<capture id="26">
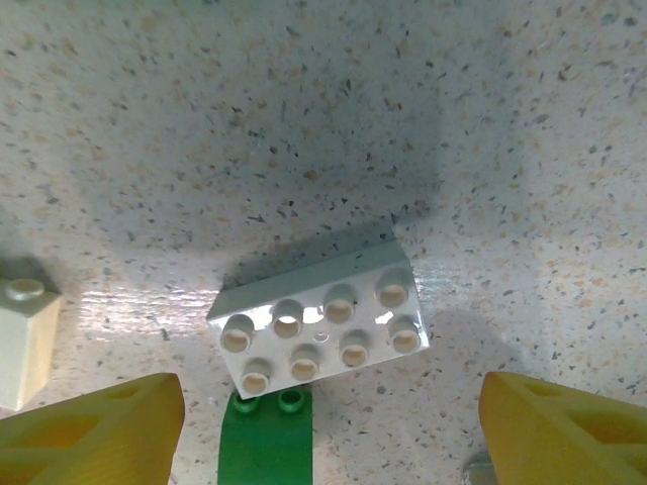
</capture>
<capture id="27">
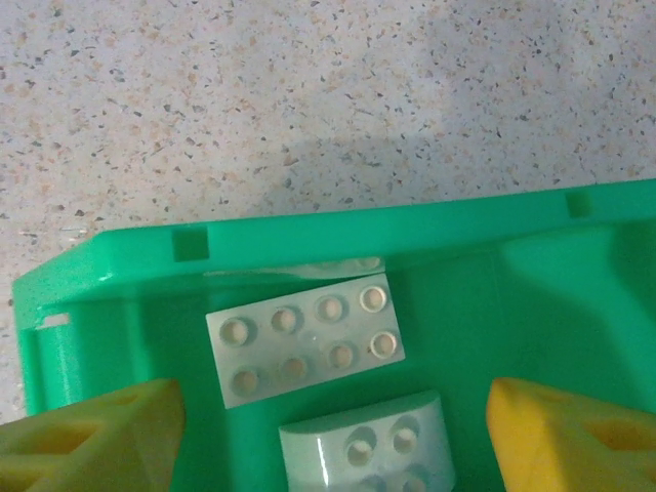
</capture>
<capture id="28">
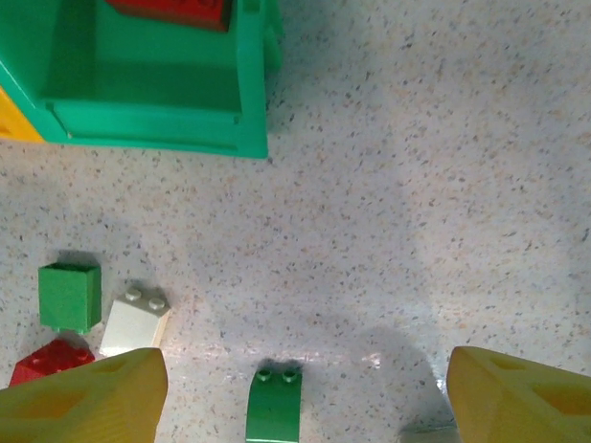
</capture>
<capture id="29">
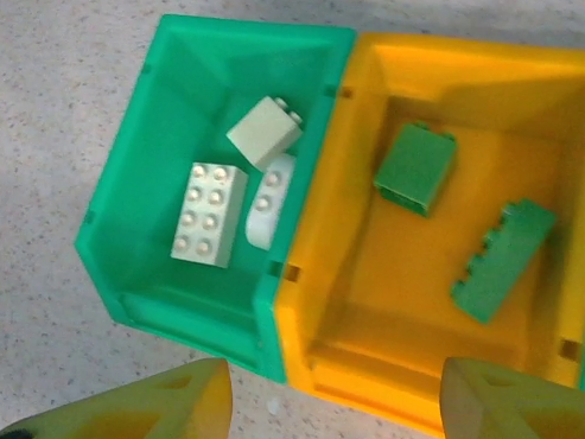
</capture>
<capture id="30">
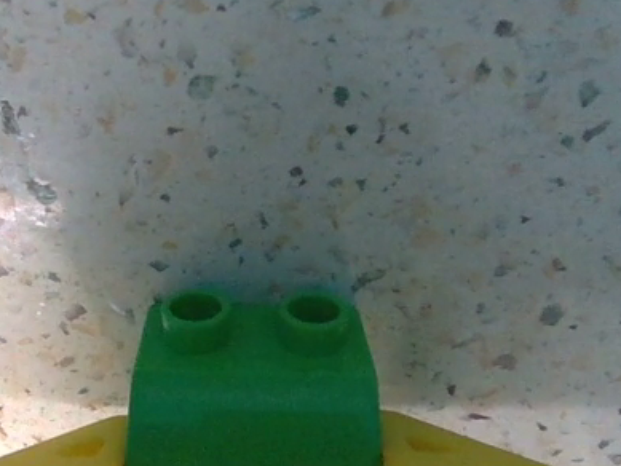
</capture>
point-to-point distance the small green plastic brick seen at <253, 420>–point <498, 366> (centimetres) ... 4.4
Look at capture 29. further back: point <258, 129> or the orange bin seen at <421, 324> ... point <258, 129>
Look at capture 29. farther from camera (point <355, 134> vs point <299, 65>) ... point <299, 65>
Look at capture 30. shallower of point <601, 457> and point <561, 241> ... point <561, 241>
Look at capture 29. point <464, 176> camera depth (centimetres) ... 26.3
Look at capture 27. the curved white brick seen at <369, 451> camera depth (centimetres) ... 13.3
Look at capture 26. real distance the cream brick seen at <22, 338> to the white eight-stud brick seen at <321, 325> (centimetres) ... 9.5
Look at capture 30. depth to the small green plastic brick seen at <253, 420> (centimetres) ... 7.9
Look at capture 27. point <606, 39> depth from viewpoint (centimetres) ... 20.5
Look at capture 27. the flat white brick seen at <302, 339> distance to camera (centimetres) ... 13.5
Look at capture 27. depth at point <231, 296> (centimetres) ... 15.0
